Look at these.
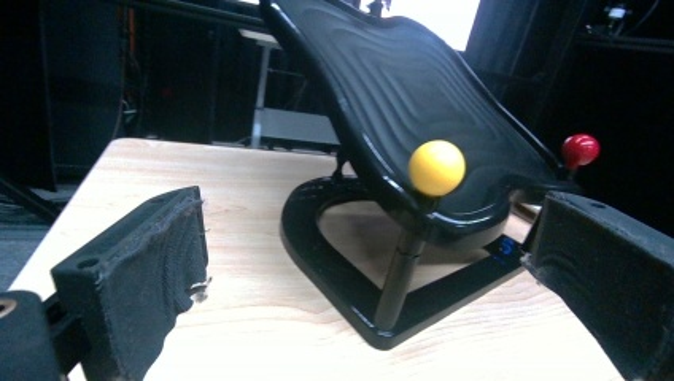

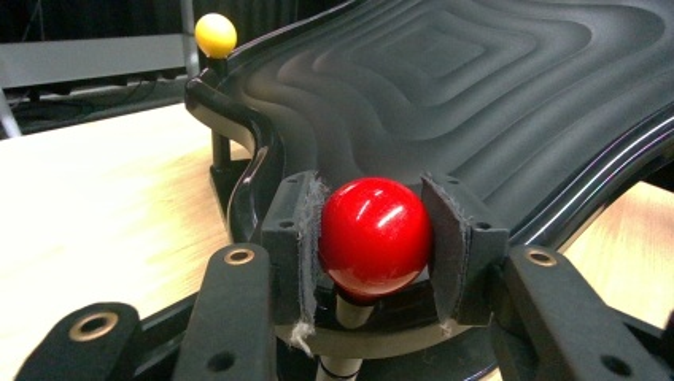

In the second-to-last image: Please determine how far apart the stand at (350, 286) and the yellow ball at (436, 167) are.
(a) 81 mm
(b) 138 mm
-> (b) 138 mm
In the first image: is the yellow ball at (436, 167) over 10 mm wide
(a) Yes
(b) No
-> (a) Yes
